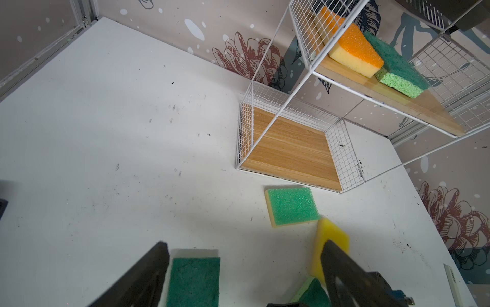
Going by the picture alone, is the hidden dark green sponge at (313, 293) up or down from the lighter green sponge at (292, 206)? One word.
Down
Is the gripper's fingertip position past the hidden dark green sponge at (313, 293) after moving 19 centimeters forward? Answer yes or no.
Yes
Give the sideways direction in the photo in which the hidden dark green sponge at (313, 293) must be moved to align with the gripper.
Left
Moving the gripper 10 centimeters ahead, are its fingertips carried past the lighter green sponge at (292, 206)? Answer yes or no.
No
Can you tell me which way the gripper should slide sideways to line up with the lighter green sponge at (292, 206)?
Right
